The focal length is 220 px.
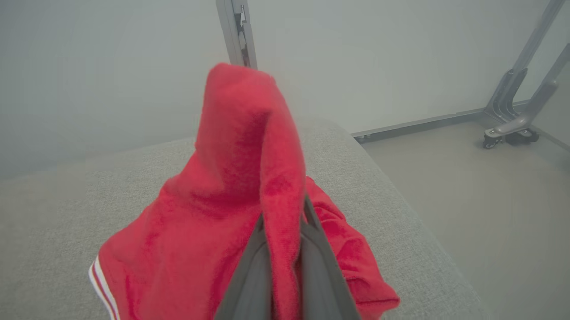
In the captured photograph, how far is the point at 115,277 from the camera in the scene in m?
0.162

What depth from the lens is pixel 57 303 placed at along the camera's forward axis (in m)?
0.212

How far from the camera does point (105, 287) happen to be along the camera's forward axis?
0.162 metres

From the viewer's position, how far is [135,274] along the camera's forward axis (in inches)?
6.40
